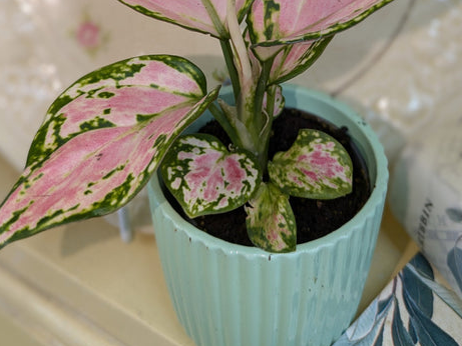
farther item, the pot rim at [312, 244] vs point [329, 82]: point [329, 82]
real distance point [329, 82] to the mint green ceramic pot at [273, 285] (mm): 224
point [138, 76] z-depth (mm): 474
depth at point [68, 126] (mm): 453
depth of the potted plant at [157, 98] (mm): 472
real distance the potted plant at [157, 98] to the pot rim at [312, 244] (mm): 109
